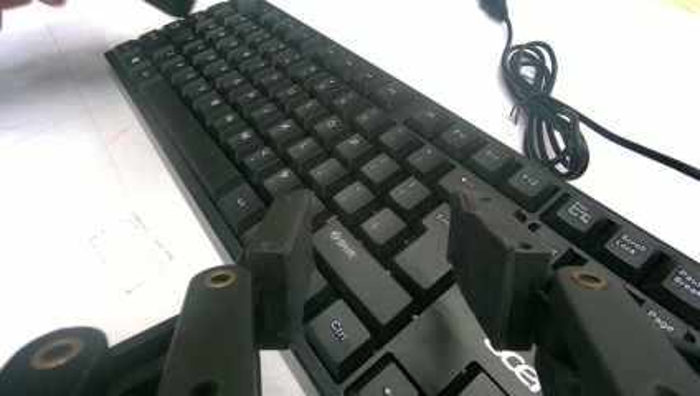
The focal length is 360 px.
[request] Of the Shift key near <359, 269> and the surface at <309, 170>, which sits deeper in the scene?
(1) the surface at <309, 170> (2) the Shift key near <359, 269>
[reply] (1) the surface at <309, 170>
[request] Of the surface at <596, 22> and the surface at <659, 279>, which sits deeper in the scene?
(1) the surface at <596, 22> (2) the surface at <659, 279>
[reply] (1) the surface at <596, 22>
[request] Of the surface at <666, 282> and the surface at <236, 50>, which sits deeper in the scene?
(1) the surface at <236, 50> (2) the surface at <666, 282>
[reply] (1) the surface at <236, 50>
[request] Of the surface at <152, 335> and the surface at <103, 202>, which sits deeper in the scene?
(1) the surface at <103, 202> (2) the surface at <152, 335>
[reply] (1) the surface at <103, 202>
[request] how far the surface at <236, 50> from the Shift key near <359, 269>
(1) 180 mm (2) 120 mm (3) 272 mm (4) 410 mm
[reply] (1) 180 mm
